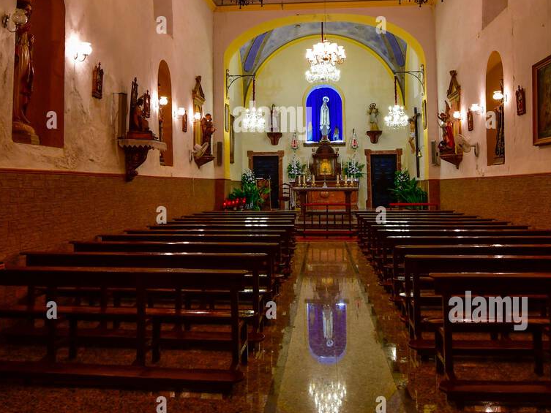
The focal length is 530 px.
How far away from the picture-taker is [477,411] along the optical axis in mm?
3361

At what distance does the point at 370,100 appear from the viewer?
2097 centimetres

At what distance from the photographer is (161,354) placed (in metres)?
4.55

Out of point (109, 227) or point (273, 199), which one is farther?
point (273, 199)

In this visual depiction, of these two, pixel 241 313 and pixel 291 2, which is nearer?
pixel 241 313

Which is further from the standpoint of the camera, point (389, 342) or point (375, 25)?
point (375, 25)

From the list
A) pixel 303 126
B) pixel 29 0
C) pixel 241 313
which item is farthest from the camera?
pixel 303 126

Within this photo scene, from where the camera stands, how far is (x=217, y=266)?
4.53m

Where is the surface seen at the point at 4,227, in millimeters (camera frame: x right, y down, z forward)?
(-2670, 199, 5287)

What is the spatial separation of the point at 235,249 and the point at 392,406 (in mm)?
2371

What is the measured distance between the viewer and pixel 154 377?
368 cm

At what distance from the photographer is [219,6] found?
15393 millimetres

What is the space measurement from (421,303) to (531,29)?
5775mm

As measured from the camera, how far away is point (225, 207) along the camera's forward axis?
48.1ft

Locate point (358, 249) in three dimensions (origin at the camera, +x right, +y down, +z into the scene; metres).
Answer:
(1.63, 0.83, 10.68)

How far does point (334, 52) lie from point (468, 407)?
43.6 feet

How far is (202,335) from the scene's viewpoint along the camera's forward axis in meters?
4.36

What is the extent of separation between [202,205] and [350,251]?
511cm

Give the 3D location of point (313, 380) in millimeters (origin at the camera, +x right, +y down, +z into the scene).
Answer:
(264, 1199, 3847)

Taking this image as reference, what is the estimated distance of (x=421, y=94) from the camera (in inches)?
676

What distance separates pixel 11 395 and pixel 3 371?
21 cm

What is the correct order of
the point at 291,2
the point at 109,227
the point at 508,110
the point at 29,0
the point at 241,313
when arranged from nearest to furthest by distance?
the point at 241,313 → the point at 29,0 → the point at 109,227 → the point at 508,110 → the point at 291,2

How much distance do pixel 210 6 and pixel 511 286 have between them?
13.5m
